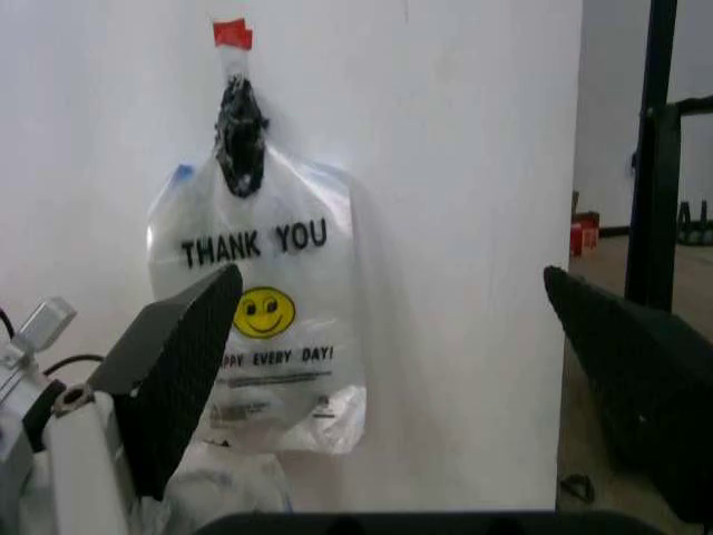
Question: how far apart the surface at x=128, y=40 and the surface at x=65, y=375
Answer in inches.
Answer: Looks like 18.0 in.

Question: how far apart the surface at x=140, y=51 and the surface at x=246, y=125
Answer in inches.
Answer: Looks like 7.9 in.

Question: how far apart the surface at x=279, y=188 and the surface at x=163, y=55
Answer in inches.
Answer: Looks like 9.5 in.

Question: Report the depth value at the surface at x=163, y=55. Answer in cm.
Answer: Around 55.7 cm.

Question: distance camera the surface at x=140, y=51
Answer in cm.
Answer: The camera is 55.8 cm from the surface at x=140, y=51.

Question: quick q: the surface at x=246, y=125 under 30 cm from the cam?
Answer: no

